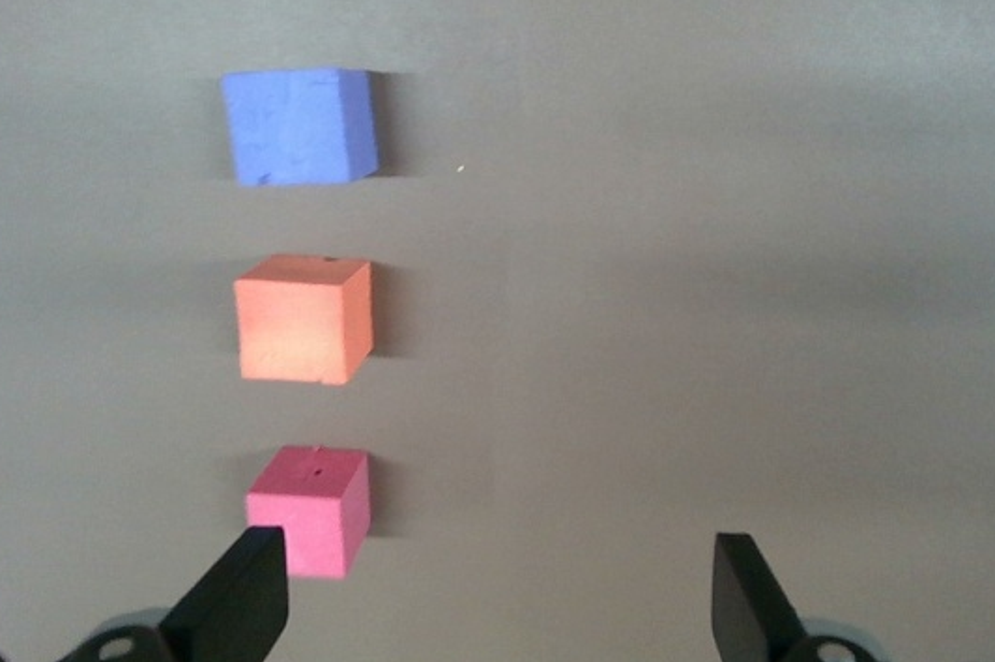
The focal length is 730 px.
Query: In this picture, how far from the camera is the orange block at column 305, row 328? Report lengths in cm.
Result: The depth is 41.1 cm.
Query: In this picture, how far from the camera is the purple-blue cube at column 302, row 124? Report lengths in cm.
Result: The depth is 37.8 cm.
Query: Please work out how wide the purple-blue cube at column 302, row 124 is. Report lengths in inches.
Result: I'd say 3.0 in.
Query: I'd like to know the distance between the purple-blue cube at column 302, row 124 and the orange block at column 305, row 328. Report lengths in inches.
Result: approx 4.5 in
